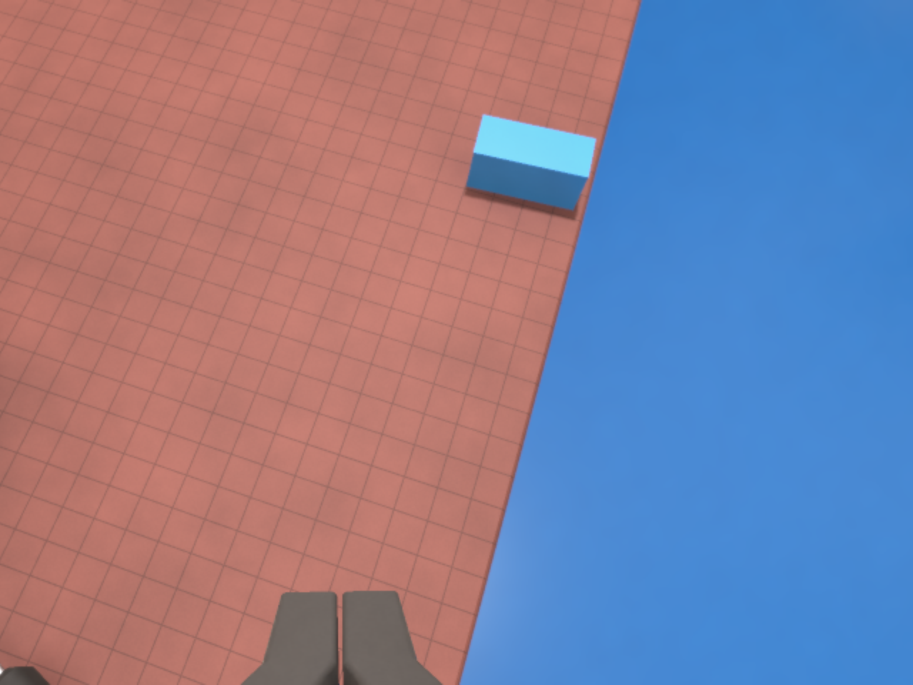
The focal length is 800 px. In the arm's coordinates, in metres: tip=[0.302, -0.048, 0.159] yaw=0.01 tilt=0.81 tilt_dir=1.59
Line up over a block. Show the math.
Block: pixel (531, 161)
Where the gripper would land if lowered straight down: (348, 660)
Error right in the picture ≈ 0.089 m
Error up in the picture ≈ 0.215 m
Picture right, in the arm's axes = (cos(yaw), sin(yaw)) = (cos(0.01), sin(0.01)) = (1.000, 0.010)
Picture up, in the arm's axes = (-sin(yaw), cos(yaw)) = (-0.010, 1.000)
Move = error right * picture right + error up * picture up = 0.089 * (1.000, 0.010) + 0.215 * (-0.010, 1.000) = (0.087, 0.216) m
Target = tip + move = (0.302, -0.048) + (0.087, 0.216) = (0.389, 0.168) m
Distance to move = sqrt(0.087^2 + 0.216^2) = 0.233 m
Lined up to begin with (within 0.02 m)? 0.233 >= 0.02, so no
